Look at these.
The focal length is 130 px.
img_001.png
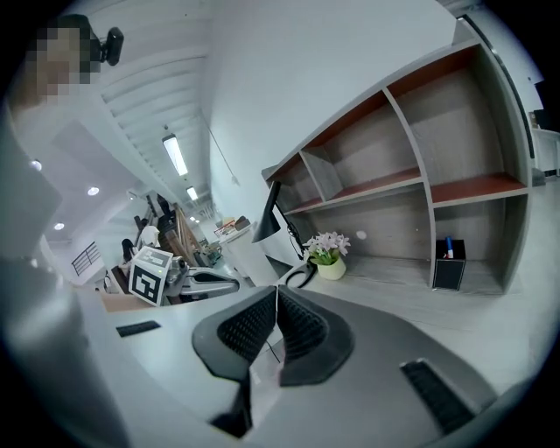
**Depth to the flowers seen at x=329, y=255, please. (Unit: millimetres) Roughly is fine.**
548 mm.

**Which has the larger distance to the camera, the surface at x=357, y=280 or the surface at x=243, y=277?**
The surface at x=243, y=277.

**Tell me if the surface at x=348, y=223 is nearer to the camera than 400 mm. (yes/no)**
No.

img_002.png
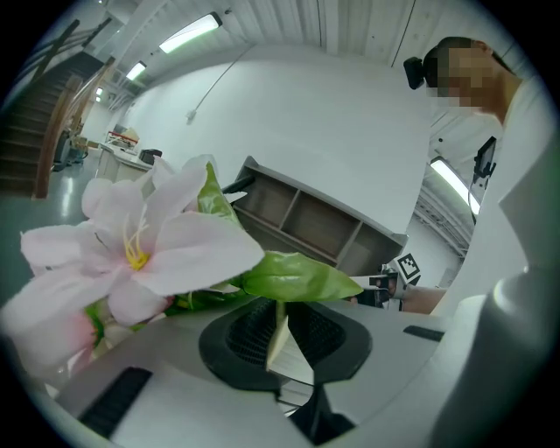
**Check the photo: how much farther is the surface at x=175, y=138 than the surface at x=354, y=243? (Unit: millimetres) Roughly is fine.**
316 mm.

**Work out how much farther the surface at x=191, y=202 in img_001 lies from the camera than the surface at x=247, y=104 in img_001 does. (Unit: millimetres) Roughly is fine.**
2838 mm.

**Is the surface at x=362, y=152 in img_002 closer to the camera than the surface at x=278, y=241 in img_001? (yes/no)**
Yes.

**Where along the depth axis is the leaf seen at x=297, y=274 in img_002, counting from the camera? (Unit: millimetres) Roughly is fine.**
83 mm.

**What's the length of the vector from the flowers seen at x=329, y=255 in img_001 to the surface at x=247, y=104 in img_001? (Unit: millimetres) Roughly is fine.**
1077 mm.

